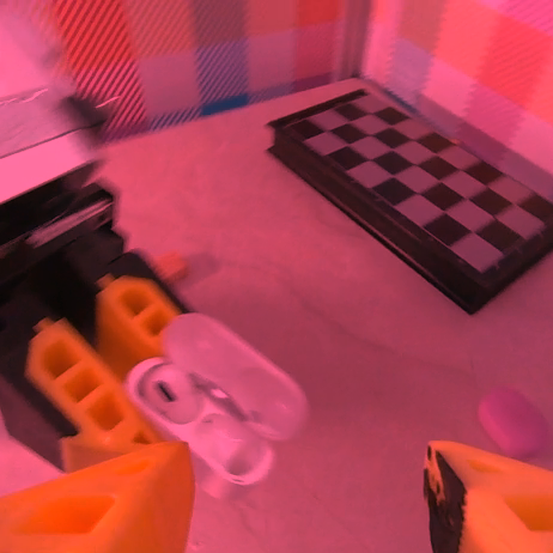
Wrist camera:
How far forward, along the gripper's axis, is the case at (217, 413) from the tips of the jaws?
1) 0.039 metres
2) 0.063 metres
2
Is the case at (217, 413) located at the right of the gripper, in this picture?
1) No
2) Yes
1
